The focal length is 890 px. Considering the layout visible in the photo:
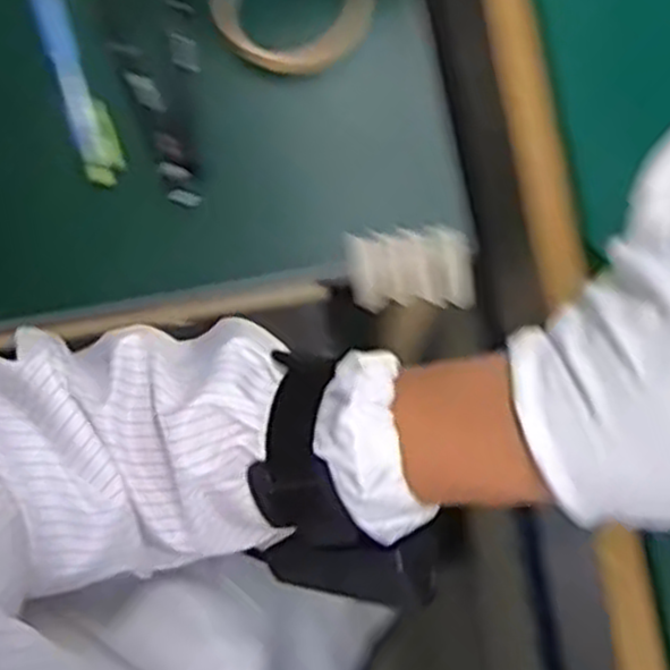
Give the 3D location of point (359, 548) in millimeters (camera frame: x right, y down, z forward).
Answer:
(10, 86, 358)

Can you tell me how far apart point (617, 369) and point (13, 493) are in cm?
20.5

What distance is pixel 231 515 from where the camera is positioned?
34.5 cm

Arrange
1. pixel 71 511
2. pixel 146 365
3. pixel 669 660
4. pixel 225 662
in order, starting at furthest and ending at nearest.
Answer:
pixel 225 662 > pixel 669 660 > pixel 146 365 > pixel 71 511

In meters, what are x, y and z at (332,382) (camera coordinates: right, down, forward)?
(-0.001, 0.018, 0.331)

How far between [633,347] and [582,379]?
21 millimetres

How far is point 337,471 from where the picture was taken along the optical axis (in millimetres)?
319

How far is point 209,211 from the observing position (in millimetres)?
578

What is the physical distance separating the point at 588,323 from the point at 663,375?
40 mm

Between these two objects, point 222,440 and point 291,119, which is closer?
point 222,440

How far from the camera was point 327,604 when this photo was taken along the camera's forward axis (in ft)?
1.853

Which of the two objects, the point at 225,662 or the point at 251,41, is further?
the point at 251,41

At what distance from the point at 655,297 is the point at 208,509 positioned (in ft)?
0.584

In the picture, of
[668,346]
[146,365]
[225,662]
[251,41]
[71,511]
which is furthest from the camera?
[251,41]

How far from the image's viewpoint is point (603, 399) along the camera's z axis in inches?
11.30

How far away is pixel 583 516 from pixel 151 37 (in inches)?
15.17

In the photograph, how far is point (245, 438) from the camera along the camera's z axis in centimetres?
33.4

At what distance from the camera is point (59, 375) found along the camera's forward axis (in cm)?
33.7

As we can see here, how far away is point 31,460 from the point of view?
0.311 meters

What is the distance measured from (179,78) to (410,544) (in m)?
0.331

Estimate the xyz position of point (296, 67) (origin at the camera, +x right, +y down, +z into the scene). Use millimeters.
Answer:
(-23, -159, 533)

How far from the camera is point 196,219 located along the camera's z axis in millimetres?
577

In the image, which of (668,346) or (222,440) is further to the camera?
(222,440)
